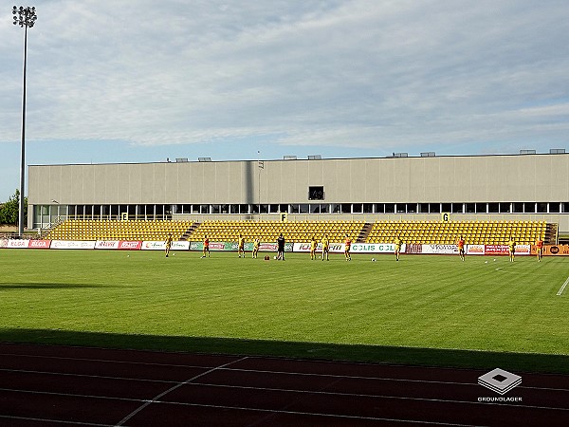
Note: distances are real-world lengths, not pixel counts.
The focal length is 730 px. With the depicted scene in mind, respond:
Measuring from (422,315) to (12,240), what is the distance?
2492 inches

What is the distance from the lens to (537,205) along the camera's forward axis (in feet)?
236

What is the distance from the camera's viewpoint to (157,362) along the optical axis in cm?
1234

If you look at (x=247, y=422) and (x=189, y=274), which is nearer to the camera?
(x=247, y=422)

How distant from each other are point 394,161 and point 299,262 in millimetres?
32947

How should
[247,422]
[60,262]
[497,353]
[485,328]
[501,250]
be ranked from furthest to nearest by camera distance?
[501,250], [60,262], [485,328], [497,353], [247,422]

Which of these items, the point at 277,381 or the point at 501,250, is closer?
the point at 277,381

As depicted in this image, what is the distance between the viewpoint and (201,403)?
9852mm

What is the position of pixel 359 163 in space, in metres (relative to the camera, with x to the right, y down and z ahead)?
(8.02, -5.30, 77.56)

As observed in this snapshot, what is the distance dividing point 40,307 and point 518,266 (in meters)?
29.8

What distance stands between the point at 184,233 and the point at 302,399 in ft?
225

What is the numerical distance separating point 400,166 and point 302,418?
68308mm

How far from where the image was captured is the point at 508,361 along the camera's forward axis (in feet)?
40.9

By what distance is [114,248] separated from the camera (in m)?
72.4

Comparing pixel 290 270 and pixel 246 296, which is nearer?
pixel 246 296

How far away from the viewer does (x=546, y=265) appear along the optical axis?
43.2 meters

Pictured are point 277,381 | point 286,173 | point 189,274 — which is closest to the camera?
point 277,381

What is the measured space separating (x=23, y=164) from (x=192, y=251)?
1841cm

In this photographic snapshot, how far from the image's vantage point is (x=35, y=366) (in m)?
12.1

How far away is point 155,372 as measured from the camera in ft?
38.2

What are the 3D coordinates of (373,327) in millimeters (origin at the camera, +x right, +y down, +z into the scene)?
(1986, 2559, 16328)

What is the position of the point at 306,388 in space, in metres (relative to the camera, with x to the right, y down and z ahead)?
(0.33, 2.57, 10.70)

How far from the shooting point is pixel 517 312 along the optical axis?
18.9 m
